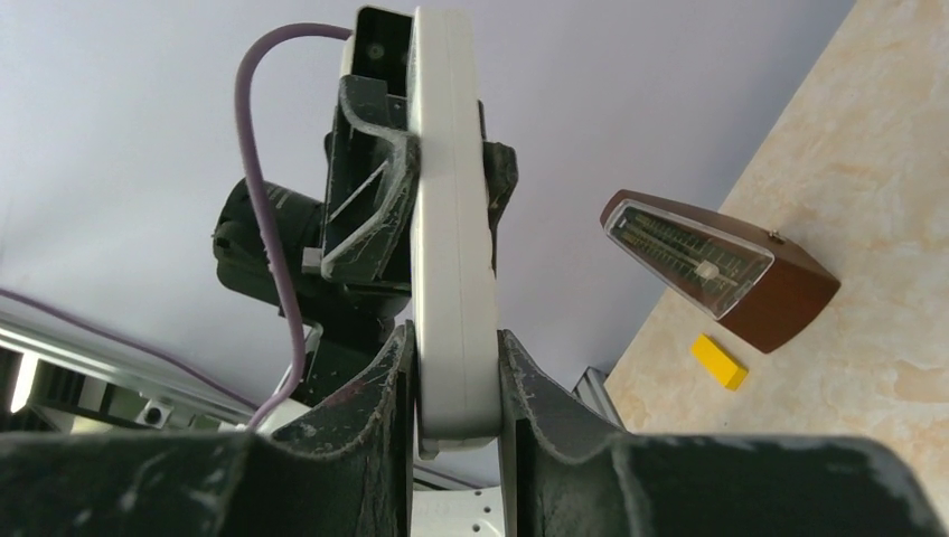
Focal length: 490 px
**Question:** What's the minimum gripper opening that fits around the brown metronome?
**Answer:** Side to side, the width of the brown metronome is about 0.090 metres.

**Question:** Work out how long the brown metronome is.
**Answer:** The physical length of the brown metronome comes to roughly 0.199 metres.

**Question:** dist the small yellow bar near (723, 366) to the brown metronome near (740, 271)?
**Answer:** The estimated distance from the brown metronome near (740, 271) to the small yellow bar near (723, 366) is 0.118 metres.

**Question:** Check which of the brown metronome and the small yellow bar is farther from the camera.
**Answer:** Between the brown metronome and the small yellow bar, the greater distance from the camera belongs to the small yellow bar.

